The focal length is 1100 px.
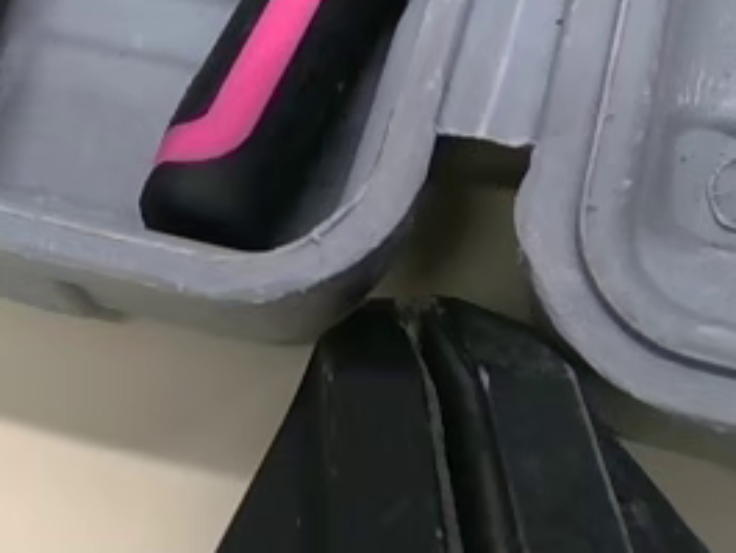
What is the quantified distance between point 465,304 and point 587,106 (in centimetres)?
1.9

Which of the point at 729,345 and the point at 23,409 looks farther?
the point at 23,409

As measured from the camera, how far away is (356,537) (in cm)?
6.5

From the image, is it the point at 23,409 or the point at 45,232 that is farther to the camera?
the point at 23,409

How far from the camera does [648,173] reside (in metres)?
0.089

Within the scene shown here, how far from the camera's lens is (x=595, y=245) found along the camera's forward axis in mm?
82

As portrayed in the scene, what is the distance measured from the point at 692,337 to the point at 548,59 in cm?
2.6

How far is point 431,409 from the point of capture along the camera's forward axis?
79 millimetres

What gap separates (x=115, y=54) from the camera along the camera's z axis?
11.3 cm

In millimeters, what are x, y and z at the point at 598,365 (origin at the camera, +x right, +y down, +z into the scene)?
(16, 6, 79)

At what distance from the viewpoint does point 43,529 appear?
0.101 meters

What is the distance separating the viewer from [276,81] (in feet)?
0.302

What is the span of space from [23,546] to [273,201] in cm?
4.0

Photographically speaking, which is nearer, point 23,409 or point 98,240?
point 98,240

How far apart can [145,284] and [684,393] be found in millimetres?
40

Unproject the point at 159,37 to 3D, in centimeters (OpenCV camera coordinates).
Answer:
(-2.2, -2.5, 11.4)

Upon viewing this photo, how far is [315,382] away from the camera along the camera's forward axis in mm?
83

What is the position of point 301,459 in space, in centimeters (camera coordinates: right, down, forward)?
(-0.5, 1.3, 7.7)

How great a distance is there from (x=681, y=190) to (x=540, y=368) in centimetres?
2.6

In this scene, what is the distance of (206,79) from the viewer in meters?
0.094
